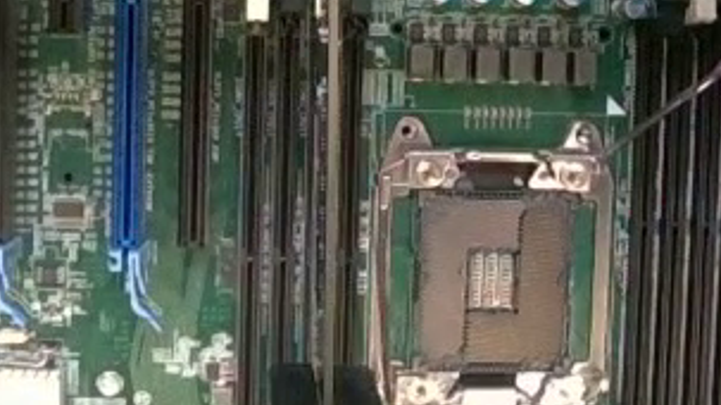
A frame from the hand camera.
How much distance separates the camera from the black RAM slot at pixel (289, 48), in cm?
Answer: Around 29.2cm
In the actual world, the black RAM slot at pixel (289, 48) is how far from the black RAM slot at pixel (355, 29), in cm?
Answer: Around 2.2cm
